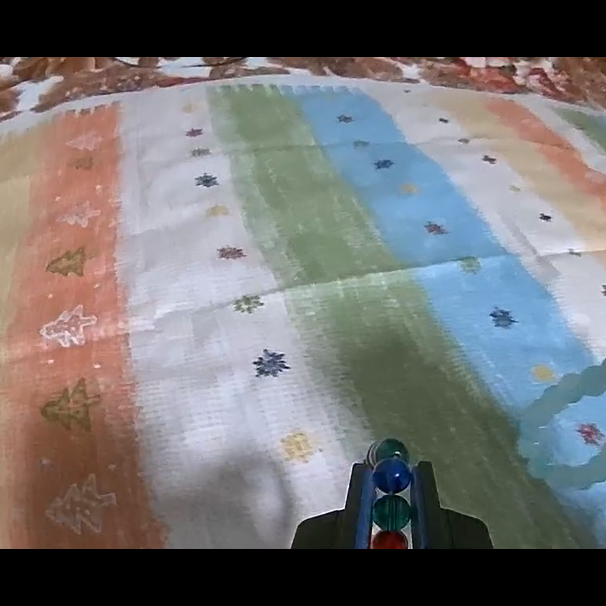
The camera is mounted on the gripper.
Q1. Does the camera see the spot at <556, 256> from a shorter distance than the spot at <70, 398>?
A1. no

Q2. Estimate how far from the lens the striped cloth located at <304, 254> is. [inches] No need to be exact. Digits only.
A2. 15

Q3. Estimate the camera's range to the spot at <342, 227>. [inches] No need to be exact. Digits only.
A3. 16

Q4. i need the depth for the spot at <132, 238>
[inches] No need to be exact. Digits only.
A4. 15

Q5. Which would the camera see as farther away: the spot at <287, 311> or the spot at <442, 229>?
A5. spot at <442, 229>

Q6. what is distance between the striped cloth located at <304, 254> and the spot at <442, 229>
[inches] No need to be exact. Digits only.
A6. 5

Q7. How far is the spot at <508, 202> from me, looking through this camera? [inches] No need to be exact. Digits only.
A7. 19

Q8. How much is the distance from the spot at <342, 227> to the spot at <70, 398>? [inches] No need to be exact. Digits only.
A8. 10

